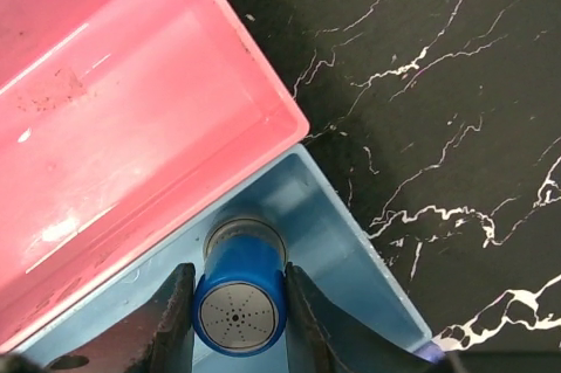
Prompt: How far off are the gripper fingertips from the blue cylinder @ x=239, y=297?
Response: 1.0 inches

